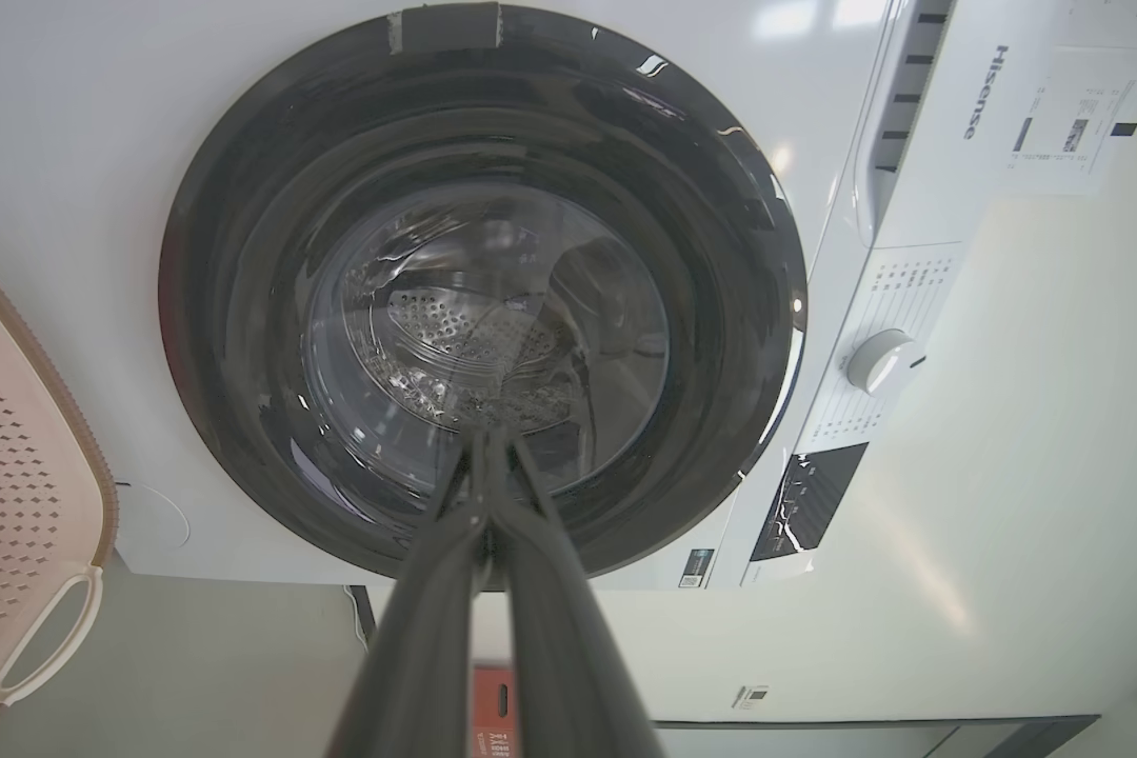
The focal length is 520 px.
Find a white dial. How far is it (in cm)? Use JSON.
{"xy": [891, 356], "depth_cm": 43.1}
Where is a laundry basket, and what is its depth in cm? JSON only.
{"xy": [54, 545], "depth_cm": 44.2}
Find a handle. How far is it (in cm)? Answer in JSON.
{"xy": [6, 696], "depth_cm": 35.2}
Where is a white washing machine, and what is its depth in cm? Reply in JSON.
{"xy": [357, 227], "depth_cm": 39.7}
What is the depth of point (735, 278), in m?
0.37
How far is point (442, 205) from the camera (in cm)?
39.5
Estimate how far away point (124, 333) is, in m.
0.45
